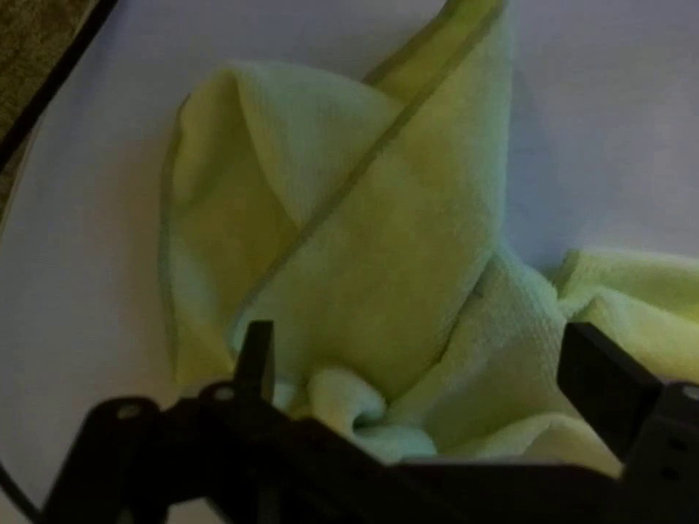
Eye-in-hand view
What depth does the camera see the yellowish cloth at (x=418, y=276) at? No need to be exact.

That's 21 centimetres.

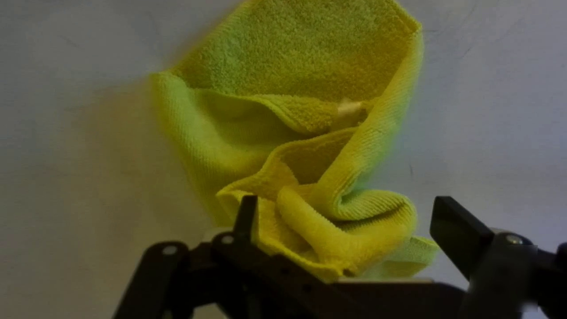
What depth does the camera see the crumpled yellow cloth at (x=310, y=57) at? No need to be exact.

That's 23 centimetres.

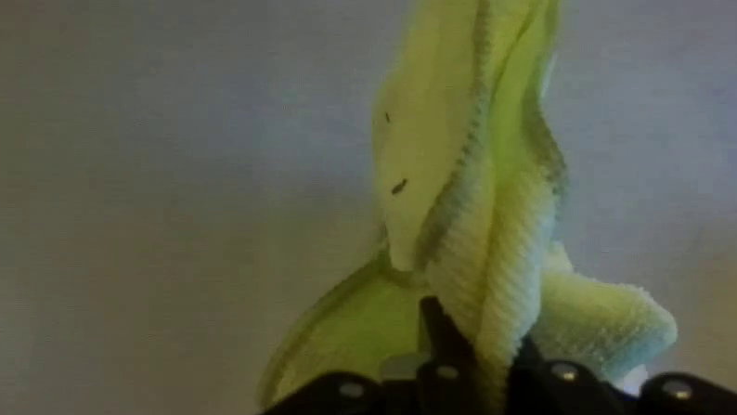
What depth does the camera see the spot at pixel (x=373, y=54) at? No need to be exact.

That's 37 centimetres.

